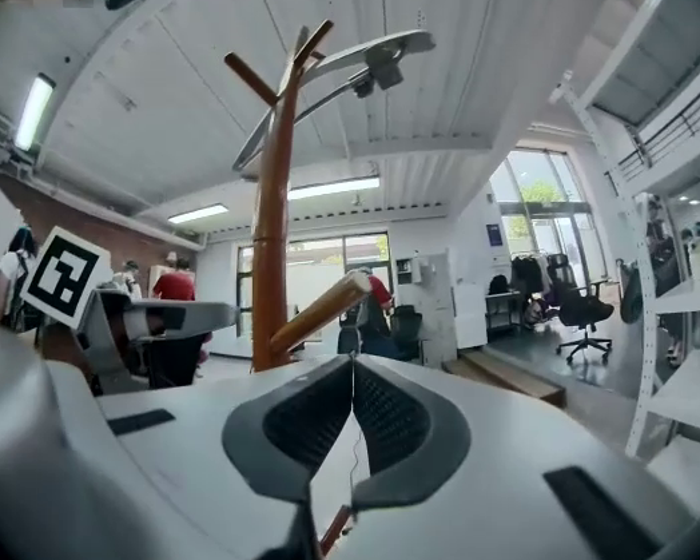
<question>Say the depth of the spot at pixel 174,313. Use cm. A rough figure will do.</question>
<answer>It's about 15 cm away.</answer>
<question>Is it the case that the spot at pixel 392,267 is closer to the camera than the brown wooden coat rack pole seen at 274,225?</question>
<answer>No.</answer>
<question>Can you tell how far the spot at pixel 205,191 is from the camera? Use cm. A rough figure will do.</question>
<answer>Somewhere near 237 cm.</answer>
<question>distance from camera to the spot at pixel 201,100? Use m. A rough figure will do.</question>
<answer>It's about 1.19 m away.</answer>
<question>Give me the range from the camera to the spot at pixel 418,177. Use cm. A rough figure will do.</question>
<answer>I'd say 274 cm.</answer>
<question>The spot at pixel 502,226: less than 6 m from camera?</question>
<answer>Yes.</answer>
